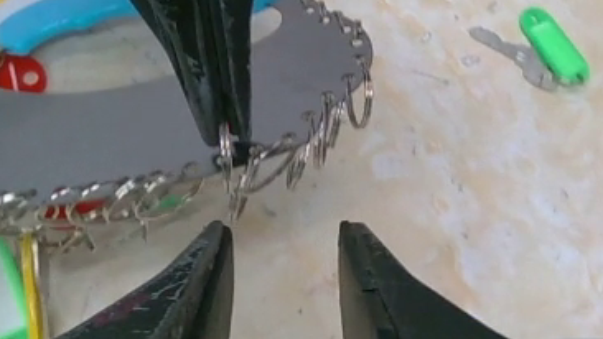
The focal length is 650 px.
Suppose the red-tagged key at pixel [7, 71] is centered in the frame; which way should the camera turn to center the green-tagged key at pixel [549, 41] instead, right or left? right
Which side should I shove the green-tagged key at pixel [549, 41] from, right or left, so it slides out of the frame across the closer side edge? left
If this shot were displayed mirrored, like a selfie preview, is the silver key at pixel [534, 71] on the left or right of the red-tagged key at pixel [7, 71]? left
To move the silver key at pixel [534, 71] farther from the middle of the picture, which way would it have to go, left or right? right
